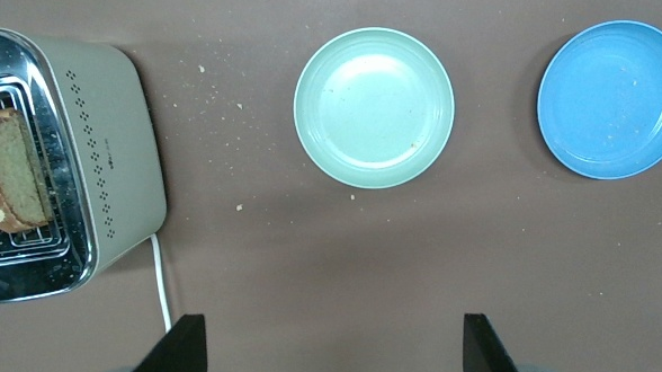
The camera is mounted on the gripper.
> Suppose the planner flips the frame vertically. Which side, left or right, holds the toaster?
Left.
> Once the photo is flipped left to right, which side of the frame holds the toaster, right or left?
Right.
